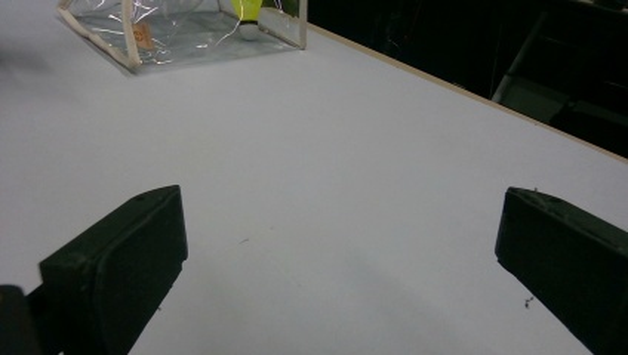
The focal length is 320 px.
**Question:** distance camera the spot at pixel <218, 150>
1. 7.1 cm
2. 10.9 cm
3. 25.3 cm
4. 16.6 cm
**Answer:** 3

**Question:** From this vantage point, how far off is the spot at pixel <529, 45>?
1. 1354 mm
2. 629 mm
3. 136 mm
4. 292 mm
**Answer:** 1

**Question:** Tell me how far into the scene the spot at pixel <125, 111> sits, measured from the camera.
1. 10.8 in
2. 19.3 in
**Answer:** 1

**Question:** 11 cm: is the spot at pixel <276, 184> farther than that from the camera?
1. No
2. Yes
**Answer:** 2

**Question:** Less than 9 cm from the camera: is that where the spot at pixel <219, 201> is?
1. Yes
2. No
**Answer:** 2

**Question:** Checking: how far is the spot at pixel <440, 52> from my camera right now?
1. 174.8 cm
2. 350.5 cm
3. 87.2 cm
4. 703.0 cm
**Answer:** 1

